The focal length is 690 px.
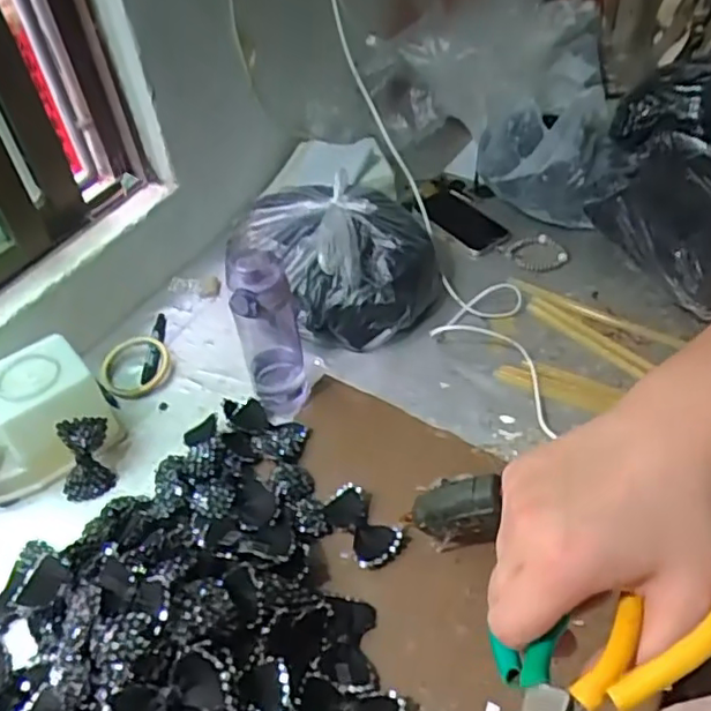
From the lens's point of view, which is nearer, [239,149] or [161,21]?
[161,21]

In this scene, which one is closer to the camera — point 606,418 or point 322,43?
point 606,418

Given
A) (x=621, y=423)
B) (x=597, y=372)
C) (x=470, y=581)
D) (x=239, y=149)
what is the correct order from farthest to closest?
(x=239, y=149), (x=597, y=372), (x=470, y=581), (x=621, y=423)

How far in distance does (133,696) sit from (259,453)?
309 millimetres

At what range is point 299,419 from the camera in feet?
2.797

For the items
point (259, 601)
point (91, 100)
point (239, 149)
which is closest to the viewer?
point (259, 601)

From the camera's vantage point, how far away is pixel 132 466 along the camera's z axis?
2.683ft

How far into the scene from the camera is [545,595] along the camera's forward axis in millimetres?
273

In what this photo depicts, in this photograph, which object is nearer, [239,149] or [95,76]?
[95,76]

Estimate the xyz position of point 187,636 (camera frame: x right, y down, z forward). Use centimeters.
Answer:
(-13.4, 22.5, 55.3)

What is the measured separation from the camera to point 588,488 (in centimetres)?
28.4

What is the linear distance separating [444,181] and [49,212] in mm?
626

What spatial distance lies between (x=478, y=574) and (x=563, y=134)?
2.142 ft

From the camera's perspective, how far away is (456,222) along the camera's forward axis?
1108mm

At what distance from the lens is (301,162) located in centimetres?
121.5

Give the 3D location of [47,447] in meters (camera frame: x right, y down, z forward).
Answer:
(-0.349, 0.104, 0.783)

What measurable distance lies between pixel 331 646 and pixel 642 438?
44.6cm

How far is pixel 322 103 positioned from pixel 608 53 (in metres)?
0.538

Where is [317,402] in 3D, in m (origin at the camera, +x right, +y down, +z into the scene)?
(-0.046, 0.058, 0.853)

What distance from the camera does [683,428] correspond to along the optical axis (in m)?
0.294

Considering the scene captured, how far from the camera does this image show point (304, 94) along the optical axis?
3.722ft

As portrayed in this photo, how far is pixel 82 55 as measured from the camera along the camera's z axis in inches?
36.09

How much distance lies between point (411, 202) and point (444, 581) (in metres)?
0.611
